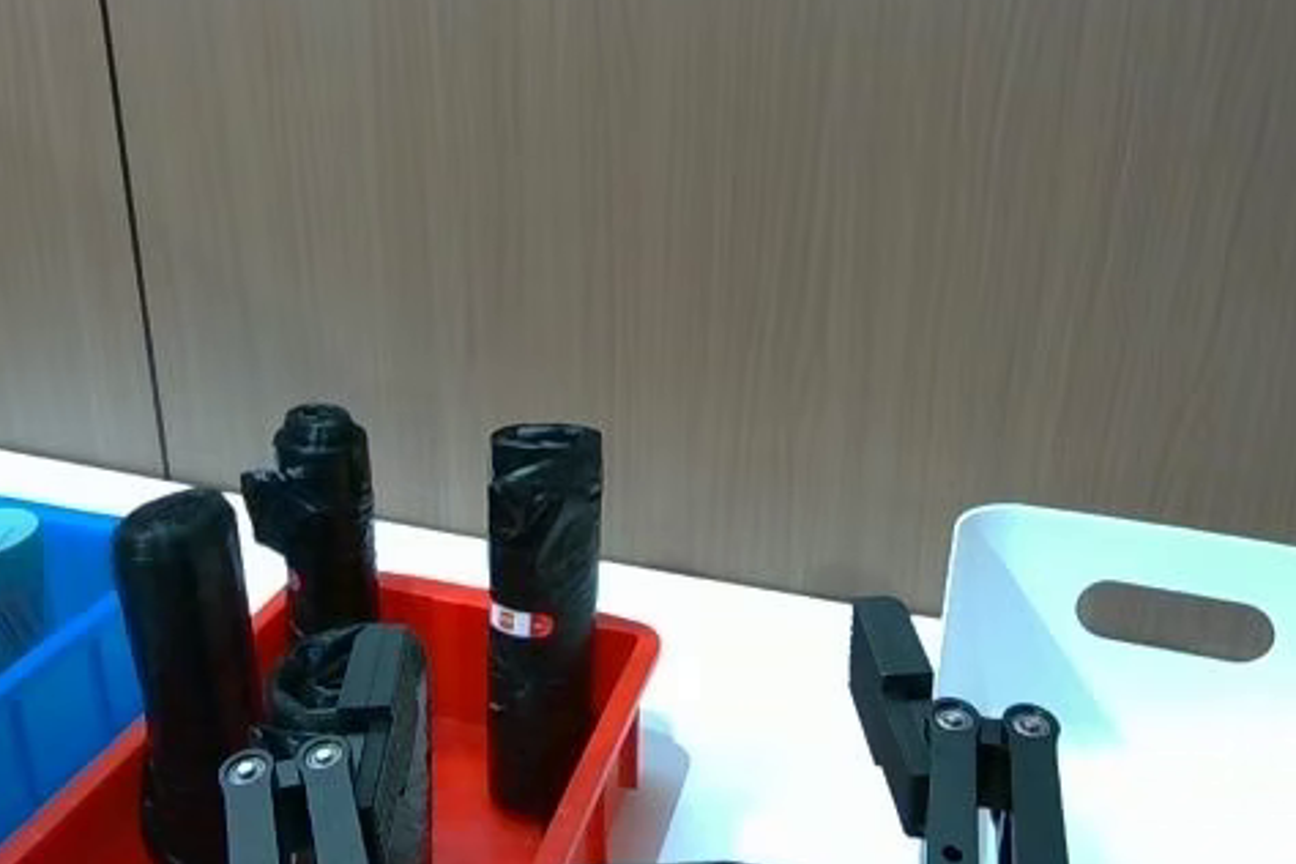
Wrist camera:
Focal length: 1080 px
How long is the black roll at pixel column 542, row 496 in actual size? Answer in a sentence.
From one end to the other, the black roll at pixel column 542, row 496 is roughly 0.163 metres.
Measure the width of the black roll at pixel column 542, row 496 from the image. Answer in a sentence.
For the black roll at pixel column 542, row 496, the width is 0.040 metres.
